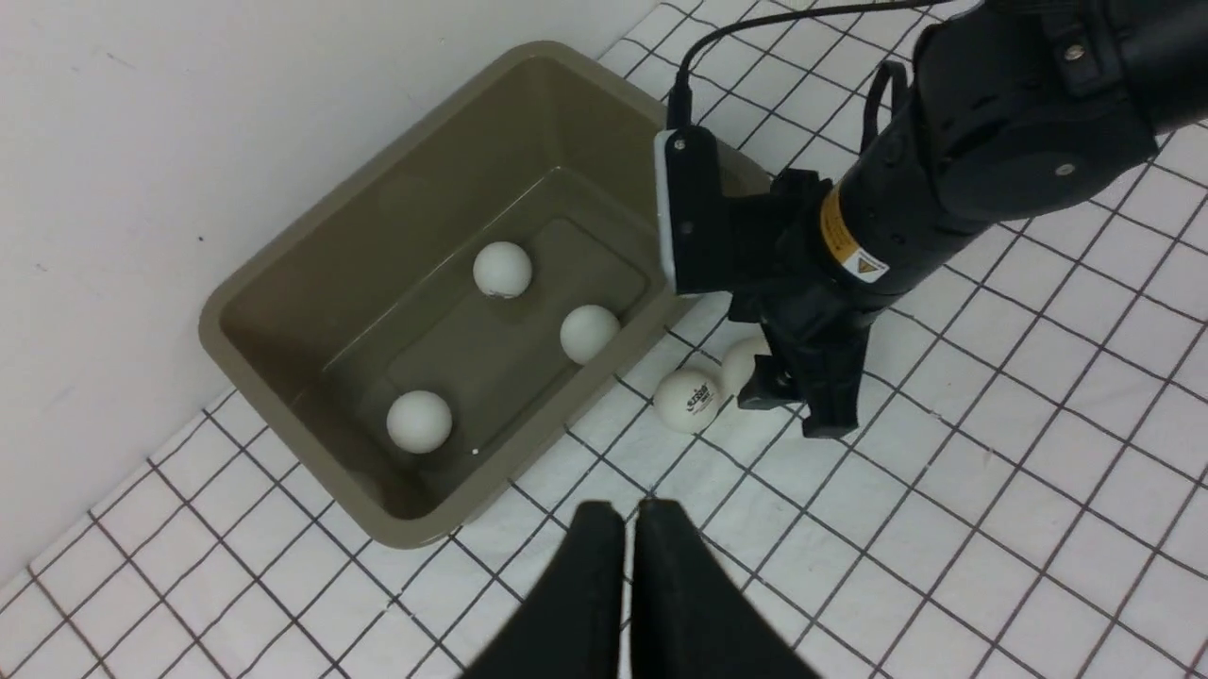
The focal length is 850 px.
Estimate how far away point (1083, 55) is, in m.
0.25
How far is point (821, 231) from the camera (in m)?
0.37
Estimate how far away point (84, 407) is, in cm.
52.4
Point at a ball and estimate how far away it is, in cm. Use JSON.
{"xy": [421, 416], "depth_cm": 52.4}
